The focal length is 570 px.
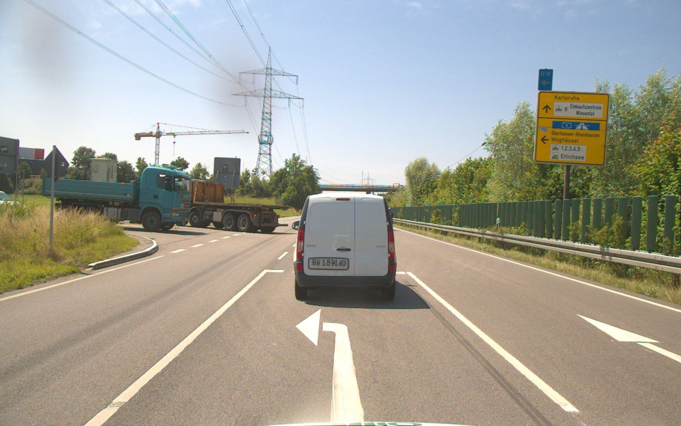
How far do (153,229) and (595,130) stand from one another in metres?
22.4

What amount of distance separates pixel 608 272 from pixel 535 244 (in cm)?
488

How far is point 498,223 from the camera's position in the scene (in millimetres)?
23377

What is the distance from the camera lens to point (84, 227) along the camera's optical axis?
20739 millimetres

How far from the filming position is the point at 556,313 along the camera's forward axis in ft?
28.7

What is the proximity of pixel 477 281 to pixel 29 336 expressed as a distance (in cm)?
879

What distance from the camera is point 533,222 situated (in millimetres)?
20703

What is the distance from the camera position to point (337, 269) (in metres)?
9.30

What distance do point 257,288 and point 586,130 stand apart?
1477cm

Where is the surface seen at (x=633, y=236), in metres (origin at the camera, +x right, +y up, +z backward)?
(6.76, -0.59, -13.48)

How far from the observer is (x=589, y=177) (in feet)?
82.7

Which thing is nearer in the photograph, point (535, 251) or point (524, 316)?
point (524, 316)

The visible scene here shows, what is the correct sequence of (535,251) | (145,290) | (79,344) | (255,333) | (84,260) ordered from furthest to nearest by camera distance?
(535,251), (84,260), (145,290), (255,333), (79,344)

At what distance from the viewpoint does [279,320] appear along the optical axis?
792cm

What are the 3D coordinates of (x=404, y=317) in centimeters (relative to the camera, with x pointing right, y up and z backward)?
(84, -149, -825)

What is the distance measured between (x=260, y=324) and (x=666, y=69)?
62.0 ft

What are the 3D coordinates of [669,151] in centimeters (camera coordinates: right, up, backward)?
(956, 163, -1694)

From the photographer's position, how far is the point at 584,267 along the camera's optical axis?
15088mm

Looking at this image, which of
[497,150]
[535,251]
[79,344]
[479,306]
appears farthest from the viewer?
[497,150]

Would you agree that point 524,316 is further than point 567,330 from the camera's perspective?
Yes

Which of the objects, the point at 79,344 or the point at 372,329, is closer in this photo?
the point at 79,344

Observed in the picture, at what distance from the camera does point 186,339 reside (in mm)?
6675

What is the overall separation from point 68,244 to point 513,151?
21857 mm
